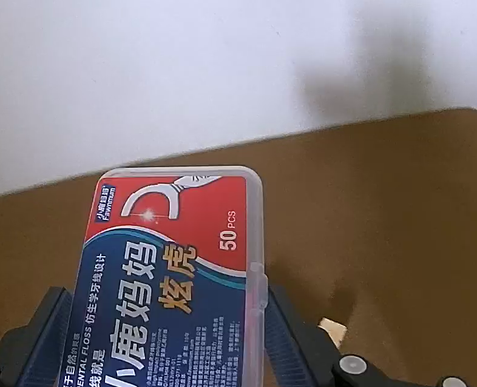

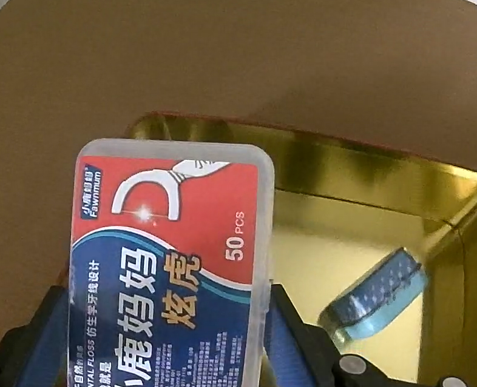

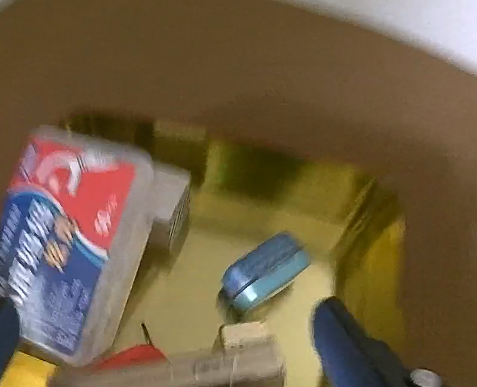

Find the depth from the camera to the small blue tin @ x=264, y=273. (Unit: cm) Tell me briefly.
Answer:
The depth is 16.8 cm.
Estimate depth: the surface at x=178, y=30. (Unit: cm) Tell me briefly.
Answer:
The camera is 32.6 cm from the surface at x=178, y=30.
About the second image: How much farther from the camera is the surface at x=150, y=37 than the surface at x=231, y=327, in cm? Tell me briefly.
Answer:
By about 16.7 cm.
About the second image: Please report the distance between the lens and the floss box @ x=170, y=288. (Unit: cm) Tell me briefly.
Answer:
The floss box @ x=170, y=288 sits about 10.3 cm away.
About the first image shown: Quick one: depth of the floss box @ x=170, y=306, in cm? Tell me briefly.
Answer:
About 10.7 cm.
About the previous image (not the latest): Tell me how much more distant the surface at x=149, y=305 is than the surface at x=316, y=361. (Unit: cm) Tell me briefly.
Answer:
2.1 cm.
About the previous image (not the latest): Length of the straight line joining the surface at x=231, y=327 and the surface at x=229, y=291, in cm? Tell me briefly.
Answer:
It comes to 1.1 cm.
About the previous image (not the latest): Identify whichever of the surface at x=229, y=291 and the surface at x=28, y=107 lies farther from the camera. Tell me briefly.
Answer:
It would be the surface at x=28, y=107.
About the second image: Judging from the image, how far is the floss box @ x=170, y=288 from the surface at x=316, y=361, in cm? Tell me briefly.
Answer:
approx 4.6 cm
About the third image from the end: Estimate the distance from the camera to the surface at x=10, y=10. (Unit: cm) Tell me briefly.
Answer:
29.2 cm from the camera.
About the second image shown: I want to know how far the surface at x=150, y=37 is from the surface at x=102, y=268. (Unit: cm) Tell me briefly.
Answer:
That's roughly 22.3 cm.
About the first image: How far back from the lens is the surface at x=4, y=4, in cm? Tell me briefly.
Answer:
Somewhere near 28.6 cm.
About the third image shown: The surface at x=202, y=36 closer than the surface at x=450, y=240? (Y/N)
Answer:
N
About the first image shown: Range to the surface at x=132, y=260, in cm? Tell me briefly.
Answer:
It's roughly 11.5 cm from the lens.
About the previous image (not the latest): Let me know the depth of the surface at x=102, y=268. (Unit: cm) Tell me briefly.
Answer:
Around 10.3 cm.
